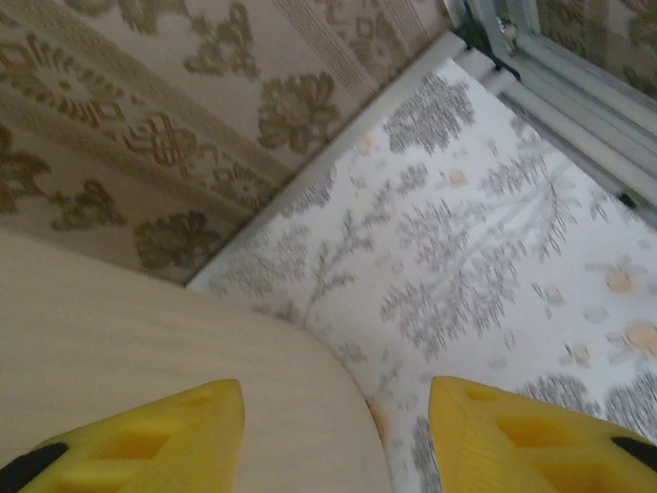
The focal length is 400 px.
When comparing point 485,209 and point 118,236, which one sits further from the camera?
point 118,236

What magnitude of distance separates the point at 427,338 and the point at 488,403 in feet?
0.464

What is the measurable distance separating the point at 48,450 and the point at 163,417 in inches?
0.67

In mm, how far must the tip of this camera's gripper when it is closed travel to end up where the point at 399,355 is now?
135

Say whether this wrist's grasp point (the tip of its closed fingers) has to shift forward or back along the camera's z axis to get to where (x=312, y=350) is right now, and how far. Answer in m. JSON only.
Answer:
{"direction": "forward", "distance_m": 0.133}

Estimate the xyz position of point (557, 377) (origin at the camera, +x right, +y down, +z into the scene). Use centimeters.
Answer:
(10.2, 5.9, 17.9)

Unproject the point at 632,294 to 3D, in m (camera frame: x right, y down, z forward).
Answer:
(0.131, 0.021, 0.173)

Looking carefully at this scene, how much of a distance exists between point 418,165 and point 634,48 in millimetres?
125

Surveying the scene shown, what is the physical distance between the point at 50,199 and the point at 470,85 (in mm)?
270

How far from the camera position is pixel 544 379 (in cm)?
18.1

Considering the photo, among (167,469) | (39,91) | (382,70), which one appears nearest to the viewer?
(167,469)

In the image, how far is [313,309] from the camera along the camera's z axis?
26.0 cm

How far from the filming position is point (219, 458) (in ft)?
0.251

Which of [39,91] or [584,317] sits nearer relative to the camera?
[584,317]

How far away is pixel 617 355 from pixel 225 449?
169 millimetres

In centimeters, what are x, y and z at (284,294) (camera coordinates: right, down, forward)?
(-3.2, 3.3, 27.6)

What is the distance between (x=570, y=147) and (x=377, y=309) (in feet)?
0.442

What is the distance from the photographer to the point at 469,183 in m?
0.227

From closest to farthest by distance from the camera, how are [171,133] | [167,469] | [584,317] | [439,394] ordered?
[167,469], [439,394], [584,317], [171,133]

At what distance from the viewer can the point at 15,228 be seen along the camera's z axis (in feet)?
0.824

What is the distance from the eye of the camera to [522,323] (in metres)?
0.193

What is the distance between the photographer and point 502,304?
200 millimetres

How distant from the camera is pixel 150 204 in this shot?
286 millimetres

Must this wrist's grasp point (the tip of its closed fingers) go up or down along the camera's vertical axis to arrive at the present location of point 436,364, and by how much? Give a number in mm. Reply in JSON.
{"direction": "down", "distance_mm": 26}

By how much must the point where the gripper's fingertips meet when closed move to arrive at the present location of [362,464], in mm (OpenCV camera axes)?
(13, 65, 91)

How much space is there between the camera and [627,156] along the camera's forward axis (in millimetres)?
197

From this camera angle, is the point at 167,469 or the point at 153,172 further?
the point at 153,172
